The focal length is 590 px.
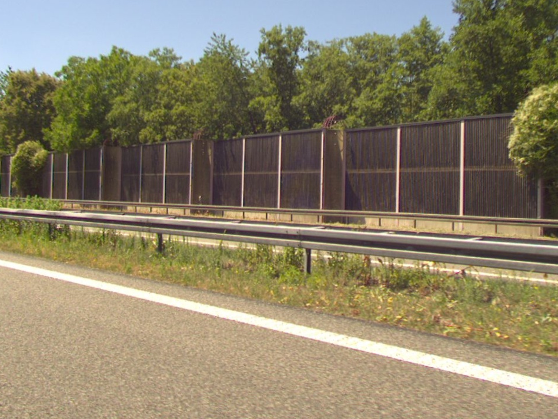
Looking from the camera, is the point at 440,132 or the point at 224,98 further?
the point at 224,98

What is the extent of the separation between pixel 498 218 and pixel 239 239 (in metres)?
20.4

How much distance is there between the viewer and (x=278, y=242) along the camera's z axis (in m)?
9.22

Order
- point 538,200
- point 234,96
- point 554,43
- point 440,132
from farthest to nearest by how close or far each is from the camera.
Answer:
point 234,96, point 554,43, point 440,132, point 538,200

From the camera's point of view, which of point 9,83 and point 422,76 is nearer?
point 422,76

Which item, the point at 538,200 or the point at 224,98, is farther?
the point at 224,98

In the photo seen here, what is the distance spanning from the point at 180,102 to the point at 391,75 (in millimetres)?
21166

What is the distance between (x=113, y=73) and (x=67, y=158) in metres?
9.93

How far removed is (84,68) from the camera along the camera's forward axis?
172 feet

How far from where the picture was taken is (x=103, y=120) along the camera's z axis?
172ft

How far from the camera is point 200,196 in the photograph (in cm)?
4325

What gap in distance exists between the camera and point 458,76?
29.3 metres

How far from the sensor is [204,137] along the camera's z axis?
157ft

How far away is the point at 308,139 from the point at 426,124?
7.21 m

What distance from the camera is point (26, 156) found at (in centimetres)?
6097

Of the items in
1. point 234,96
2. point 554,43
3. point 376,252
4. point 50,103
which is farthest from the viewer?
point 50,103

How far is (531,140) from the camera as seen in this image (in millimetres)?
24905

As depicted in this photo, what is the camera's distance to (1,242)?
1504cm

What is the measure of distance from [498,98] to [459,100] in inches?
80.8

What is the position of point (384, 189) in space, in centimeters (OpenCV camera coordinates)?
(586, -107, 3254)

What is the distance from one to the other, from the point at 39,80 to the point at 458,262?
67931 mm

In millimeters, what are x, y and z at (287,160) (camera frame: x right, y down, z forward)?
(485, -2959, 36220)

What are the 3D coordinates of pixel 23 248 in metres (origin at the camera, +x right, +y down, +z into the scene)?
(-5.88, 0.85, 13.53)
